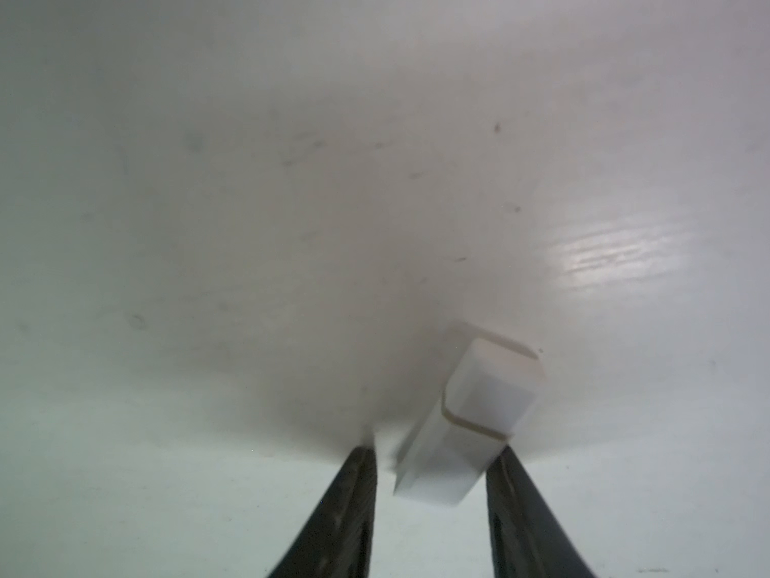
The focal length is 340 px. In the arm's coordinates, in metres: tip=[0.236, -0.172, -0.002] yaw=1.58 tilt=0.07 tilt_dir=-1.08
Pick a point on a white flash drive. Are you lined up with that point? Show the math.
White flash drive: at (473, 411)
Where the gripper would land: (435, 462)
Error right in the image ≈ 0.008 m
Error up in the image ≈ 0.028 m
Image right, in the arm's axes = (cos(yaw), sin(yaw)) = (cos(1.58), sin(1.58)) = (-0.009, 1.000)
Image up, in the arm's axes = (-sin(yaw), cos(yaw)) = (-1.000, -0.009)
Move = error right · image right + error up · image up = 0.008 · (-0.009, 1.000) + 0.028 · (-1.000, -0.009) = (-0.028, 0.008) m
Target = tip + move = (0.236, -0.172) + (-0.028, 0.008) = (0.208, -0.164) m
Distance to move = √((-0.028)² + 0.008²) = 0.029 m
Lined up (within 0.02 m)? 0.029 ≥ 0.02, so no
